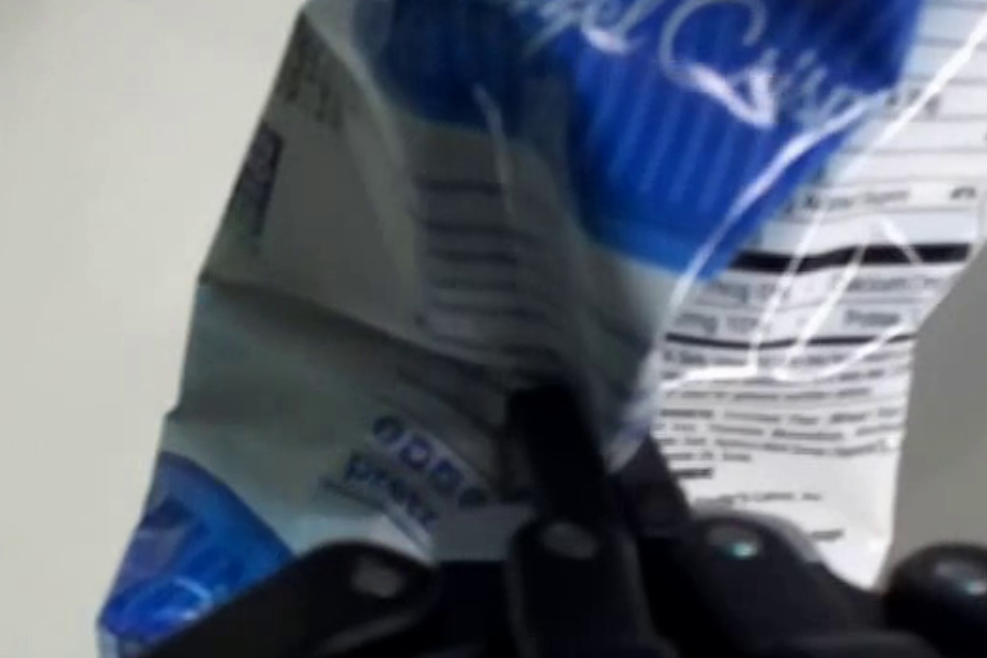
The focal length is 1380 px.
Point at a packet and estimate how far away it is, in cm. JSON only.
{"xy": [652, 115], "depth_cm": 12.2}
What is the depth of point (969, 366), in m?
0.44
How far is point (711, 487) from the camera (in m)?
0.15
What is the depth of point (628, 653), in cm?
10.2
